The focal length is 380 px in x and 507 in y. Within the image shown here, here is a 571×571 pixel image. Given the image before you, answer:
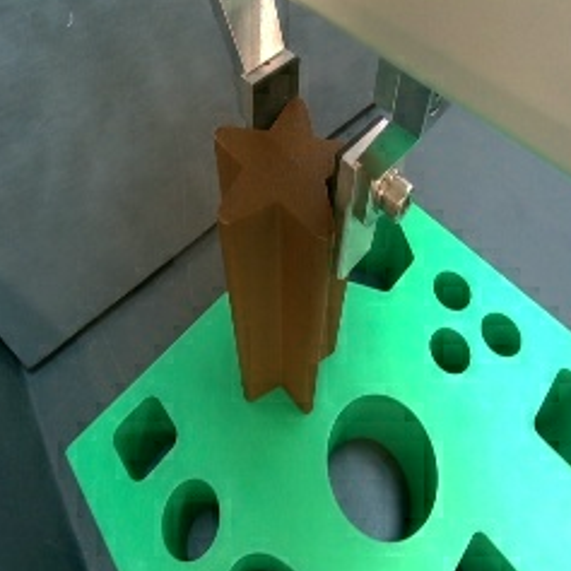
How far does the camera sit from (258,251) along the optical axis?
5.26 inches

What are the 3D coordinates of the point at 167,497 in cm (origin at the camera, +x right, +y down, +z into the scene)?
(-5.7, 7.6, 17.9)

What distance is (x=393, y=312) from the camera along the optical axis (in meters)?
0.224

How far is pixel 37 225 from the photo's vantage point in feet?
0.836

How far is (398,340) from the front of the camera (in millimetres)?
216

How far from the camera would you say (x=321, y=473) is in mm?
183

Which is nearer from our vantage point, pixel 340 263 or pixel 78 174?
pixel 340 263

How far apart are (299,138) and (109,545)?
0.158 m

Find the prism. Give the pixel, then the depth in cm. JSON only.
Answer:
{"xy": [283, 268], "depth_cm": 14.3}

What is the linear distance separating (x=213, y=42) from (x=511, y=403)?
11.27 inches

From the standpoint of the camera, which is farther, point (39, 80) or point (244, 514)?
point (39, 80)

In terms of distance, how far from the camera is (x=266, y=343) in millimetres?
172

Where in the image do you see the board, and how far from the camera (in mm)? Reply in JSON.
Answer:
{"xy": [475, 425], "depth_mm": 193}

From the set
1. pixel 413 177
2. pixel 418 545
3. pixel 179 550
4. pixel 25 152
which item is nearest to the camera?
pixel 418 545

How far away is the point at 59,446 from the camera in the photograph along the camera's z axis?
23.9cm

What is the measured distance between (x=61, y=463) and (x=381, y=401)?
20.0 centimetres

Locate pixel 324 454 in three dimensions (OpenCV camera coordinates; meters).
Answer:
(0.019, 0.063, 0.187)

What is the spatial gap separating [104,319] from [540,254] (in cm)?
34.7

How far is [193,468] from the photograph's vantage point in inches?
7.27
